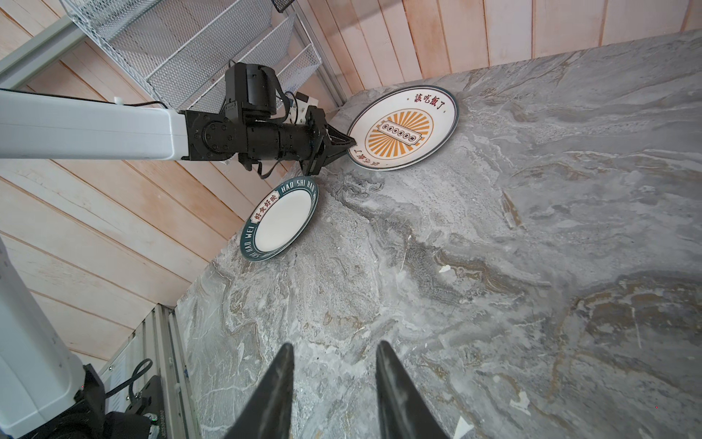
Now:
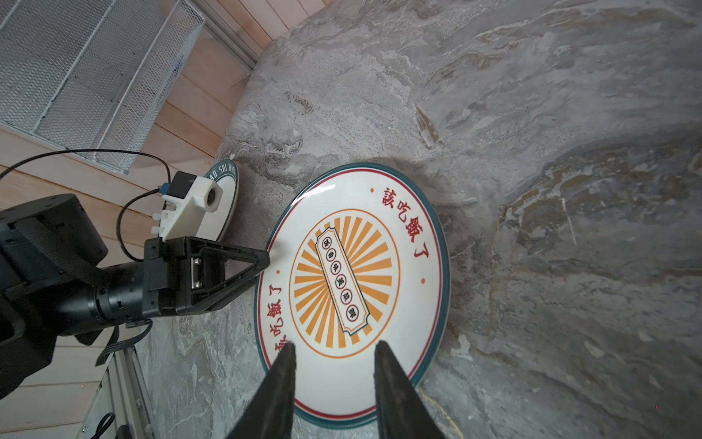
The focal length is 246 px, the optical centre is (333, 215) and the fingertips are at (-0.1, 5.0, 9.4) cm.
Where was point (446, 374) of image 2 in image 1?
[503, 420]
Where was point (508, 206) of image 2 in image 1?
[580, 298]
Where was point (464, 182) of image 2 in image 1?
[541, 266]
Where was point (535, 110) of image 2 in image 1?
[615, 228]
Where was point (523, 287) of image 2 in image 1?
[586, 369]
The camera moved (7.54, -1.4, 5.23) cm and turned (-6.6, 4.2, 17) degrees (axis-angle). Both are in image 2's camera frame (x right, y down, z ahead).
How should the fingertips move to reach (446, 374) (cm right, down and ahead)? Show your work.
Same point in image 1: (503, 420)
Lens distortion: small
Without the rotation = (503, 420) rotated by (6.6, -4.2, -17) degrees = (509, 320)
Shift in x = 509 − 446 = 63 px
Pixels from centre = 509 − 333 = 176 px
Depth = (focal length × move right − pixels from centre × move ahead) ÷ shift = (246 × 7.54 − 176 × 5.23) ÷ 63 = (1854.84 − 920.48) ÷ 63 = 934.36 ÷ 63 = 14.8 cm
Right of the camera ≈ 6.8 cm
Down from the camera ≈ 9.0 cm
Offset = (right, down, depth) − fingertips = (6.8, 9.0, 14.8) − (-0.1, 5.0, 9.4) = (6.9, 4.0, 5.4) cm
Is that point where the fingertips would close? no
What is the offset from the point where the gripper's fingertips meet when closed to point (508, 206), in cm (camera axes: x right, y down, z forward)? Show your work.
Same point in image 1: (580, 298)
Lens distortion: small
Without the rotation = (580, 298) rotated by (6.6, -4.2, -17) degrees = (551, 197)
Shift in x = 551 − 508 = 43 px
Pixels from centre = 551 − 333 = 218 px
Depth = (focal length × move right − pixels from centre × move ahead) ÷ shift = (246 × 7.54 − 218 × 5.23) ÷ 43 = (1854.84 − 1140.14) ÷ 43 = 714.7 ÷ 43 = 16.6 cm
Right of the camera = (x − centre x) × depth ÷ focal length = (508 − 333) × 16.6 ÷ 246 = 11.8 cm
Down from the camera = (y − centre y) × depth ÷ focal length = (206 − 215) × 16.6 ÷ 246 = -0.6 cm
Offset = (right, down, depth) − fingertips = (11.8, -0.6, 16.6) − (-0.1, 5.0, 9.4) = (11.9, -5.6, 7.2) cm
Is that point where the fingertips would close? no
